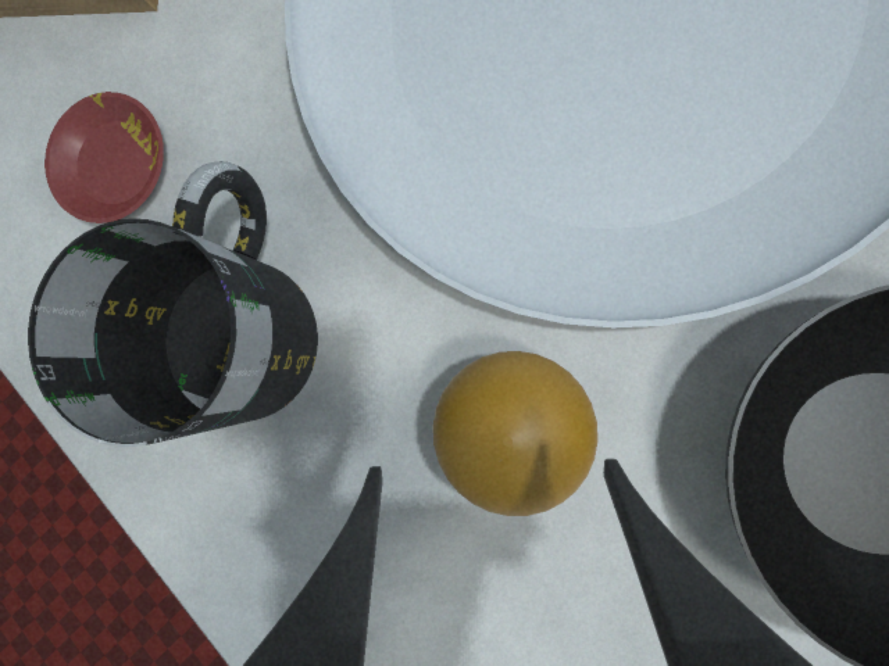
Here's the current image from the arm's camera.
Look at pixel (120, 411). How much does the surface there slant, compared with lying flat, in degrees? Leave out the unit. 89
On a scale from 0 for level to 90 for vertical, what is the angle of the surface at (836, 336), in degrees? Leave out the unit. 49
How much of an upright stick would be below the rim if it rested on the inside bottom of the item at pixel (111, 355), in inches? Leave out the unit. 2.8
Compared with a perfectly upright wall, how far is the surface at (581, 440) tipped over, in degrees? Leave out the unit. 36
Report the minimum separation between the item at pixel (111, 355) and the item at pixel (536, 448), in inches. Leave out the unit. 2.3
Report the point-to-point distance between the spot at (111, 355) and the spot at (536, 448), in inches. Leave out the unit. 6.4
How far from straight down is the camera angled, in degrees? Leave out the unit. 10
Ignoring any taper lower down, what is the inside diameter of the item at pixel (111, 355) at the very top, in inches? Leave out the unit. 2.8
